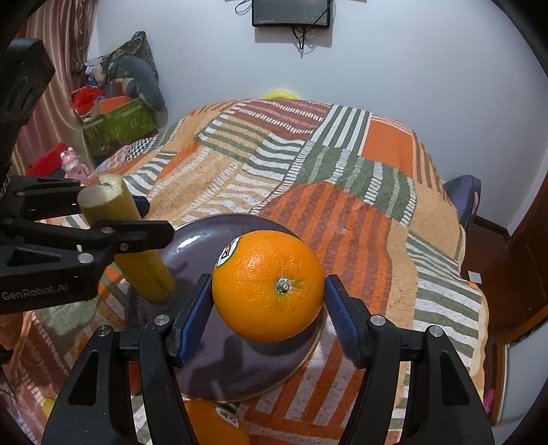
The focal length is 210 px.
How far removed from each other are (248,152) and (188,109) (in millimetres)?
1220

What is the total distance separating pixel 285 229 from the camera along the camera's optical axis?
0.223m

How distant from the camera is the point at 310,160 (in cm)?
34.1

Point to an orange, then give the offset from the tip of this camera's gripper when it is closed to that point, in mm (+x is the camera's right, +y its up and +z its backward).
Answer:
[268,284], offset (-1, 10, 36)

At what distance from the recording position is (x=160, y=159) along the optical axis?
1.296ft

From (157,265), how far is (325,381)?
0.159 metres

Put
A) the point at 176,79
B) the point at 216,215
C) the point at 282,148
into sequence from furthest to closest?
1. the point at 176,79
2. the point at 282,148
3. the point at 216,215

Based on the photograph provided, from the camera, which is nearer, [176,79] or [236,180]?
[236,180]

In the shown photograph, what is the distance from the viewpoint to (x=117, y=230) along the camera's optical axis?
0.092 m

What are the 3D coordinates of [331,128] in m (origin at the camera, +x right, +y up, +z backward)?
(0.134, 0.209, -0.400)

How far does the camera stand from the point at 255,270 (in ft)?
0.314

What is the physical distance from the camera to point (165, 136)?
0.449 metres

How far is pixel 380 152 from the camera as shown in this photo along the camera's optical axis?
359 millimetres

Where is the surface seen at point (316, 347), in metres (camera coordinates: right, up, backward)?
(0.039, -0.098, -0.149)

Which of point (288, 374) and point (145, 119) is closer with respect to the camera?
point (288, 374)

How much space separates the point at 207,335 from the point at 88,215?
0.438 ft

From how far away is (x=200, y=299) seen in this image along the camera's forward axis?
91 mm

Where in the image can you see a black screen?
(290, 13)
